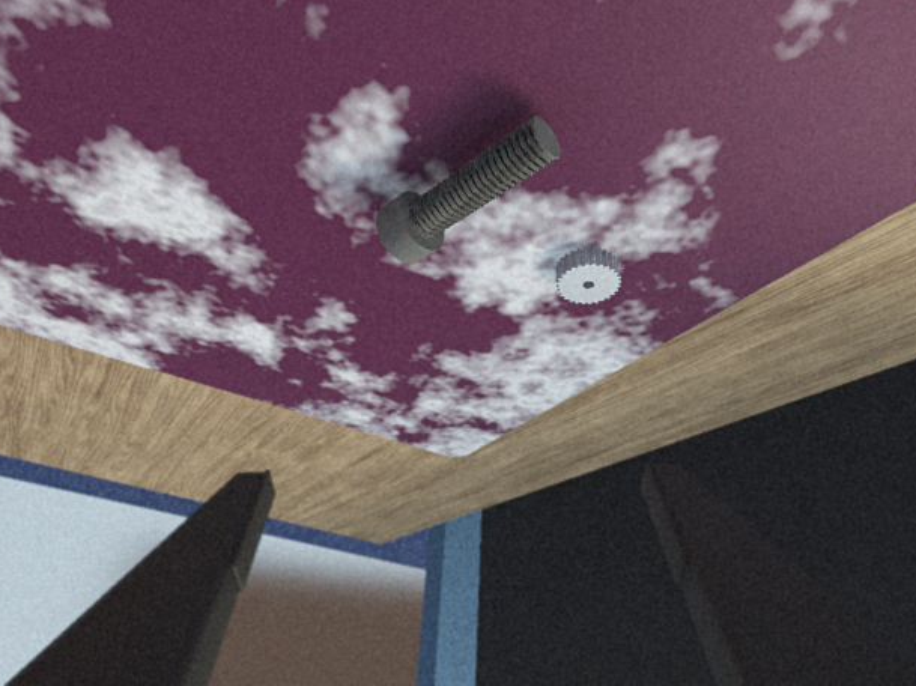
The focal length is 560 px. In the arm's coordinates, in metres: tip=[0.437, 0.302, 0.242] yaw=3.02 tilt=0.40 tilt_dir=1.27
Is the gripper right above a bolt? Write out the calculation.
Bolt: at (464, 191)
Where the gripper would land: (486, 21)
Error right in the image ≈ -0.007 m
Error up in the image ≈ -0.060 m
Image right, in the arm's axes = (cos(yaw), sin(yaw)) = (cos(3.02), sin(3.02)) = (-0.993, 0.121)
Image up, in the arm's axes = (-sin(yaw), cos(yaw)) = (-0.121, -0.993)
Move = error right × image right + error up × image up = -0.007 × (-0.993, 0.121) + (-0.060) × (-0.121, -0.993) = (0.014, 0.059) m
New position = tip + move = (0.437, 0.302) + (0.014, 0.059) = (0.451, 0.361) m
Length of the move = √(0.014² + 0.059²) = 0.061 m
Lined up (within 0.02 m)? 0.061 ≥ 0.02, so no
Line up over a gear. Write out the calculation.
Gear: at (588, 276)
Where the gripper would land: (486, 21)
Error right in the image ≈ 0.059 m
Error up in the image ≈ -0.124 m
Image right, in the arm's axes = (cos(yaw), sin(yaw)) = (cos(3.02), sin(3.02)) = (-0.993, 0.121)
Image up, in the arm's axes = (-sin(yaw), cos(yaw)) = (-0.121, -0.993)
Move = error right × image right + error up × image up = 0.059 × (-0.993, 0.121) + (-0.124) × (-0.121, -0.993) = (-0.044, 0.130) m
New position = tip + move = (0.437, 0.302) + (-0.044, 0.130) = (0.393, 0.432) m
Length of the move = √((-0.044)² + 0.130²) = 0.137 m
Already lined up (within 0.02 m)? 0.137 ≥ 0.02, so no
